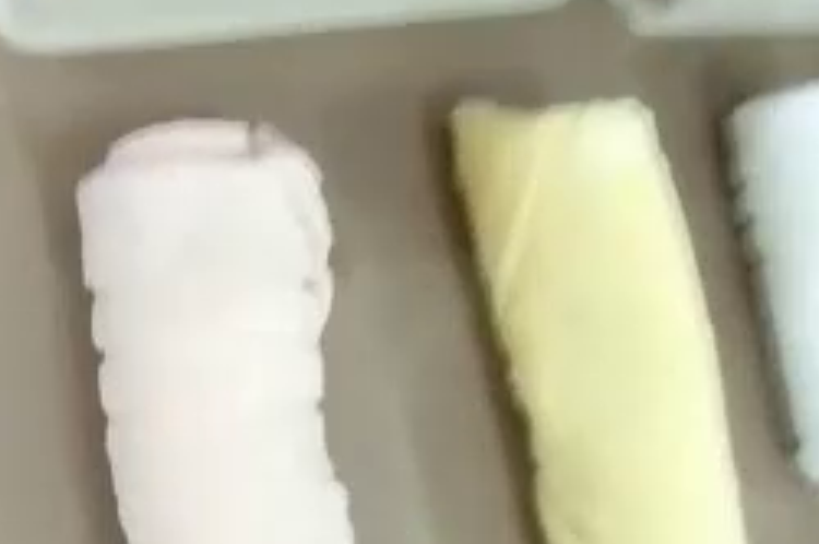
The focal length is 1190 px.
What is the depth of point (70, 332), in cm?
37.8
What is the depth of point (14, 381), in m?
0.37
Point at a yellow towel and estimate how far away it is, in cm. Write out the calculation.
Pixel: (568, 185)
Edge pixels: (515, 389), (712, 341)
Span in pixels = √((712 − 515)² + (389 − 341)²) = 203 px
True span ≈ 7.9 cm
Depth = focal length × true span / span in pixels = 1190 × 7.9 / 203 = 46.3 cm
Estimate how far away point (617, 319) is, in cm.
43.2
